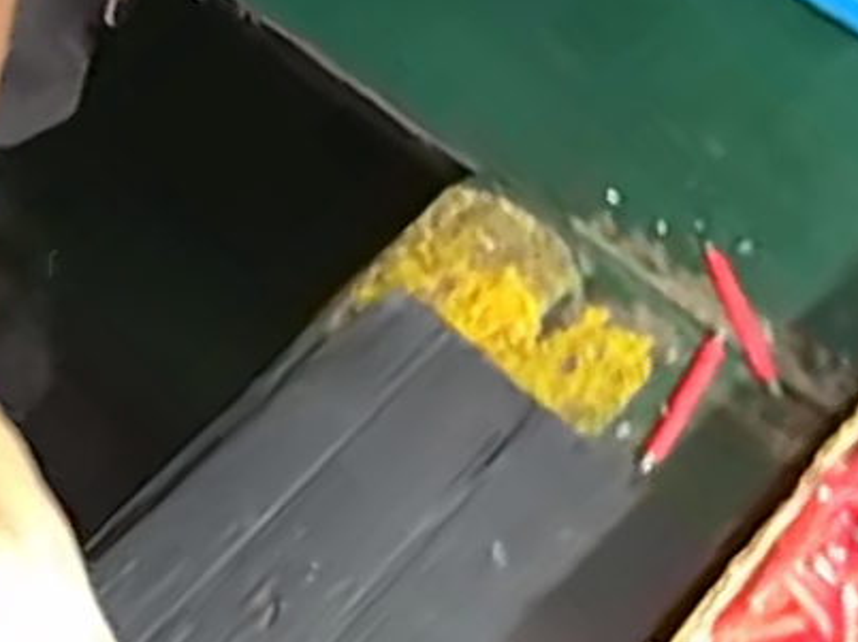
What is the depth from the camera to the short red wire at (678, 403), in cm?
43.1
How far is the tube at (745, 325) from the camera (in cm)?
45.2
